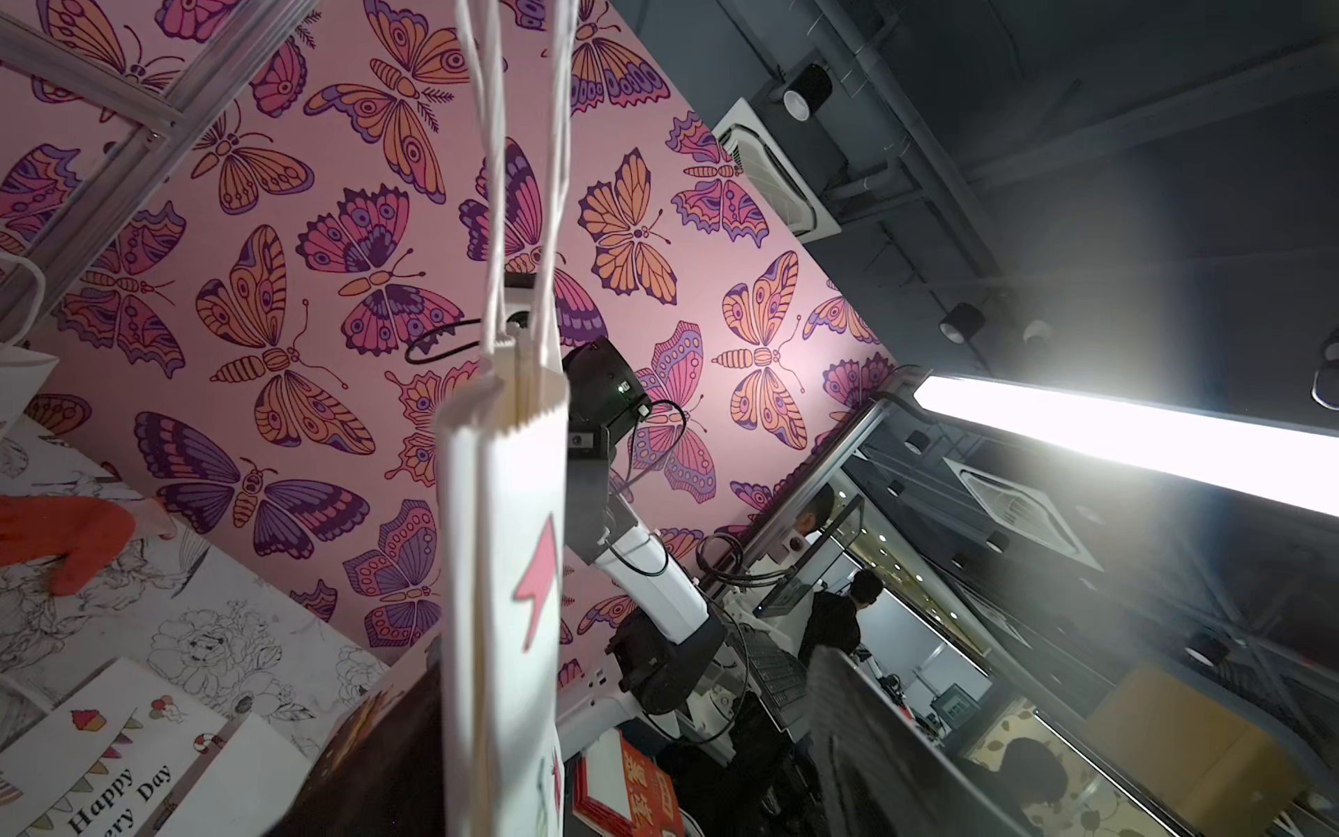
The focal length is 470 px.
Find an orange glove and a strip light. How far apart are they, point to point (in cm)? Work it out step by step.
Orange glove: pixel (91, 536), depth: about 53.7 cm
Strip light: pixel (1029, 411), depth: about 57.8 cm
Offset in the image plane: about 111.6 cm
Depth offset = 57.8 - 53.7 = 4.1 cm
Distance = sqrt(offset in the image plane^2 + depth offset^2) = sqrt(111.6^2 + 4.1^2) = 111.7 cm
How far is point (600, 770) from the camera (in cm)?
85.5
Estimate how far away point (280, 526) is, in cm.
70.7
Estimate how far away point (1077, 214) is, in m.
1.833
